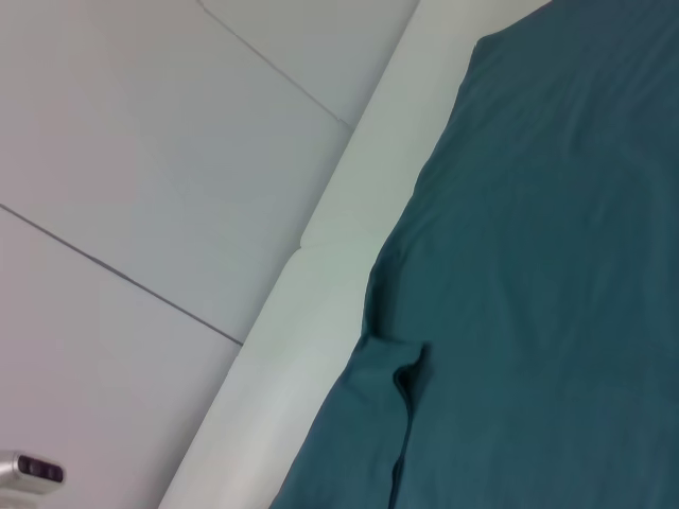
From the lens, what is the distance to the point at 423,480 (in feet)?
1.517

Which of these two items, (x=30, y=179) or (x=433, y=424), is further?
(x=30, y=179)

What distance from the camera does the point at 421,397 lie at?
0.515 meters

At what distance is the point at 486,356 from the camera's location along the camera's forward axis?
1.572 ft

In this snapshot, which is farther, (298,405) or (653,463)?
(298,405)

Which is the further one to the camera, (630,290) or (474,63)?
(474,63)

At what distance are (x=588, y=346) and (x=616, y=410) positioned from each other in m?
0.051

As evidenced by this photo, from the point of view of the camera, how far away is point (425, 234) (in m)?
0.648

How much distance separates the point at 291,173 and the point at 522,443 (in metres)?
0.634

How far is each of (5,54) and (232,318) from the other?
1.415ft

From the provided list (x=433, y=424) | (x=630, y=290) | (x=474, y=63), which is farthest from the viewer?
(x=474, y=63)

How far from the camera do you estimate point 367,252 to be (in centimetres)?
73.9

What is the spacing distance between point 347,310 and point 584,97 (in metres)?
0.316

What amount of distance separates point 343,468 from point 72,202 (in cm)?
49.6

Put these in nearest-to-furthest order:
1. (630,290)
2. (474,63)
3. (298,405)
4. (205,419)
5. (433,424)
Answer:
(630,290), (433,424), (298,405), (474,63), (205,419)

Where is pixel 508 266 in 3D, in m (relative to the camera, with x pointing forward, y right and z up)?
(0.516, 0.130, -0.008)

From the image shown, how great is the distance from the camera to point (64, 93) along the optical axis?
0.805 m

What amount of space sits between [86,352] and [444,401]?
509 mm

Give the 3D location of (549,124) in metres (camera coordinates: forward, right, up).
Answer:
(0.580, 0.182, 0.119)

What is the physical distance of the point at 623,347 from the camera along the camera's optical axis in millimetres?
388

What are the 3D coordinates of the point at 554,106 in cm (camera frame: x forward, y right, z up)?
(59.0, 19.0, 13.8)

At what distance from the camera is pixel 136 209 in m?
0.844

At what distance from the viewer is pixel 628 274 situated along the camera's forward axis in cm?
41.5
